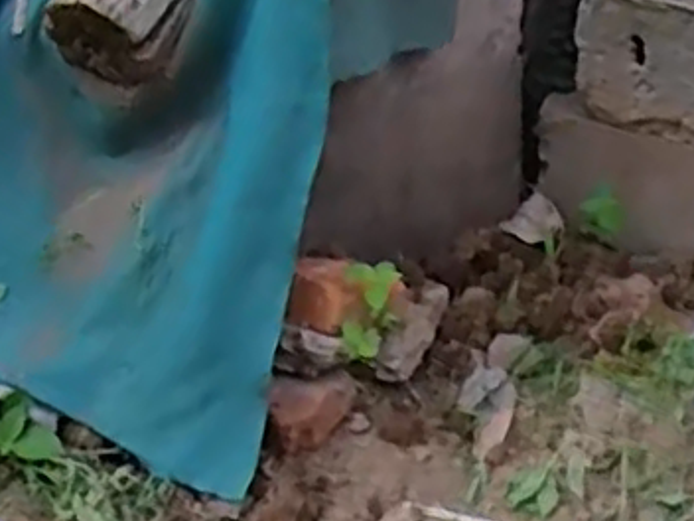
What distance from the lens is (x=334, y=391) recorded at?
1287mm

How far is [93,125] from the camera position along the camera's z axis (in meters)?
1.32

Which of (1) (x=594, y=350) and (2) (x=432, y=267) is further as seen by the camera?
(2) (x=432, y=267)

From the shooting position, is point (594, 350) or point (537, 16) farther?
point (537, 16)

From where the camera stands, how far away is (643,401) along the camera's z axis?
129.0 cm

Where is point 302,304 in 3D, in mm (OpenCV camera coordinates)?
(-50, 49, 1252)

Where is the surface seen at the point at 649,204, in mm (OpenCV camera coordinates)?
(413, -78, 1507)

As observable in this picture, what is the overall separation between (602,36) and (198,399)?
0.68 meters

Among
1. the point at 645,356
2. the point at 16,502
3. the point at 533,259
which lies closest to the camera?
the point at 16,502

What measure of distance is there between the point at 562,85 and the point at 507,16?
0.18m

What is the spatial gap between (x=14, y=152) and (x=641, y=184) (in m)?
0.82

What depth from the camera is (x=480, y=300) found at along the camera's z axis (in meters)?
1.40

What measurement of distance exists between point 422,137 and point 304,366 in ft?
1.12

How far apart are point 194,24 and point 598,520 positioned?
68.3 cm

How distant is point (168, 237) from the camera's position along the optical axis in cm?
125.4

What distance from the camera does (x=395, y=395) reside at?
133.4cm

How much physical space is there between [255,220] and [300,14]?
0.23 meters

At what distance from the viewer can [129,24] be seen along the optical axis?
1160 millimetres

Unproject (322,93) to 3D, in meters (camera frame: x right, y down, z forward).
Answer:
(-0.027, -0.182, 1.196)

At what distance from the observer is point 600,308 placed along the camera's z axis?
141.3 cm

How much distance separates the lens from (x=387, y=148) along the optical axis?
1367 millimetres

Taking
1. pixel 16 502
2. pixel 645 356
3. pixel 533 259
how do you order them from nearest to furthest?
1. pixel 16 502
2. pixel 645 356
3. pixel 533 259

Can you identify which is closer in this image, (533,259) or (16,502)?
(16,502)
